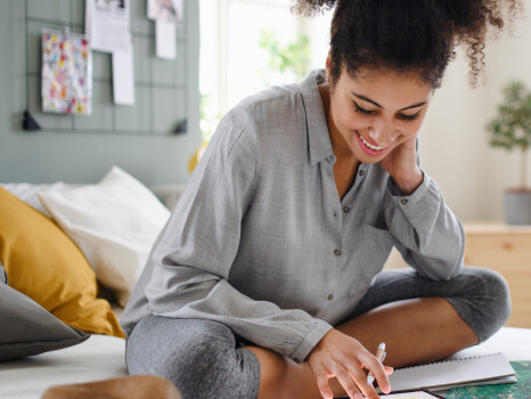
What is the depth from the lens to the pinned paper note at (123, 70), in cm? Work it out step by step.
Opposite edges: (126, 44), (129, 105)
True span across the view ≈ 17.8 cm
Span in the image = √((129 - 126)² + (105 - 44)²) = 61 px
Focal length ≈ 740 px
Distance from the camera = focal length · true span / span in the image = 740 · 17.8 / 61 = 215.9 cm
